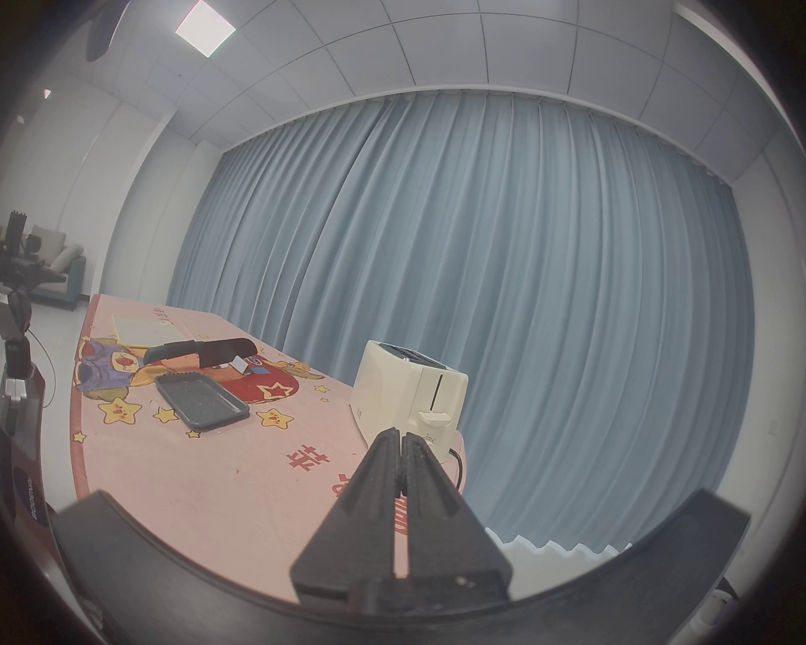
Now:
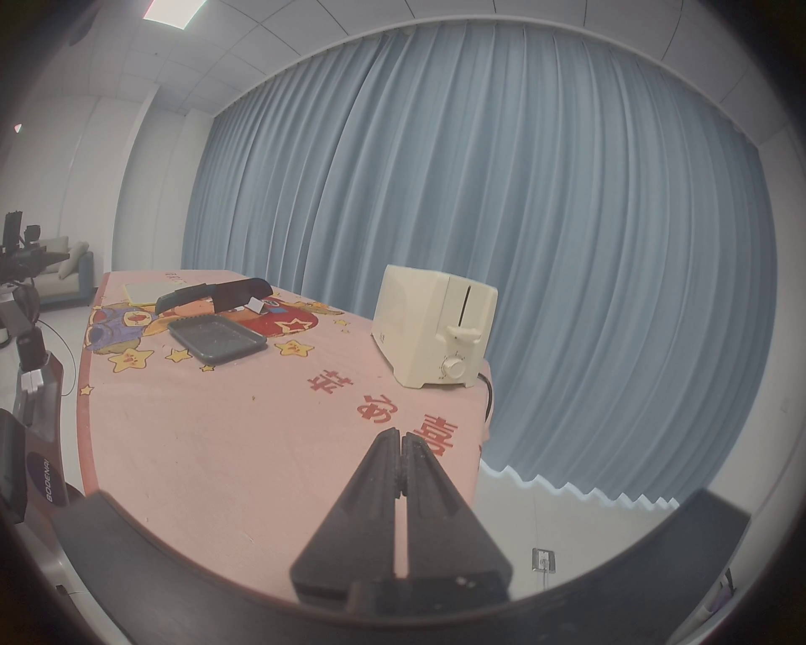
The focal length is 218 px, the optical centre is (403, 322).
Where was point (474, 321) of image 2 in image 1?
[445, 406]
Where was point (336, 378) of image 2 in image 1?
[313, 454]
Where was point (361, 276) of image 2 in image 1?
[344, 334]
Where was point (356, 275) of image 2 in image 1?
[340, 332]
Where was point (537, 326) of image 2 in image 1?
[514, 390]
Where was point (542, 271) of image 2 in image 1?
[519, 337]
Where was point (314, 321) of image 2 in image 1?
[295, 387]
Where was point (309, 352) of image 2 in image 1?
[289, 424]
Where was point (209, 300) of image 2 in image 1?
[196, 356]
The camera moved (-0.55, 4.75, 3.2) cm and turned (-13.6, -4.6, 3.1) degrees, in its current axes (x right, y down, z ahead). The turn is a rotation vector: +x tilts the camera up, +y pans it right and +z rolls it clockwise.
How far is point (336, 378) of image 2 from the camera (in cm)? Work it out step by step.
In image 1: (313, 454)
Lens distortion: too large to triangulate
Estimated depth ≈ 26.7 cm
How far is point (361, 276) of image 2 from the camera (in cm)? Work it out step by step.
In image 1: (344, 334)
Lens distortion: small
Without the rotation = (344, 334) rotated by (13.6, 4.6, -3.1) degrees = (361, 285)
Shift in y = 285 − 276 = 9 px, too small to triangulate
Estimated depth ≈ 113.5 cm
